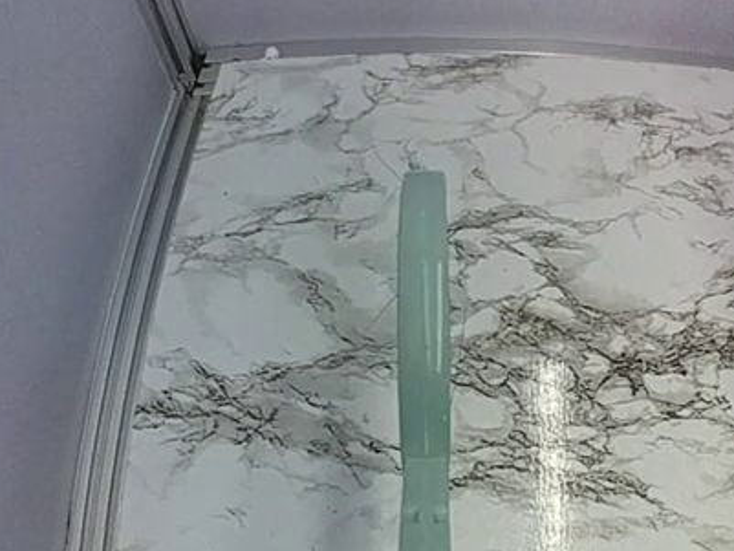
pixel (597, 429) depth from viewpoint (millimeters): 382
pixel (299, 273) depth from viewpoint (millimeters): 465
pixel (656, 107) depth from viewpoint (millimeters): 511
